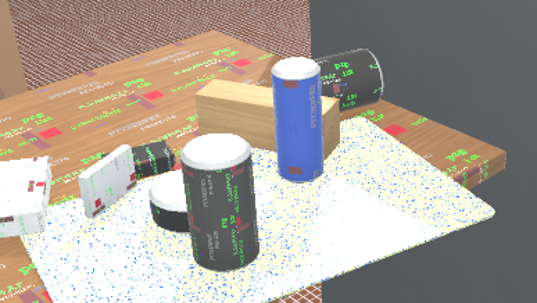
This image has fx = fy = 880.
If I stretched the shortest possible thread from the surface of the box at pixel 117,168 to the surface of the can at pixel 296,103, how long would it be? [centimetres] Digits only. 16.0
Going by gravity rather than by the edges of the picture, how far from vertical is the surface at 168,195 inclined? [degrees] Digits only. 89
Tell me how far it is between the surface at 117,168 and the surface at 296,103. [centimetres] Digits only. 20.8
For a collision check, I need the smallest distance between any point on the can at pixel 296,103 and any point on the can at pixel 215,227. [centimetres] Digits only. 11.3
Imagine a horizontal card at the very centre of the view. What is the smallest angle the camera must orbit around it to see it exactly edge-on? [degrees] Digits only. 29
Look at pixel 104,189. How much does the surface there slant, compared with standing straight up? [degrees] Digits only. 0
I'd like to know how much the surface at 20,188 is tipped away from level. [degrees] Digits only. 0
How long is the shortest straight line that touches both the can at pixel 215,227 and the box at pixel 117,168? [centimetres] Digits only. 13.2
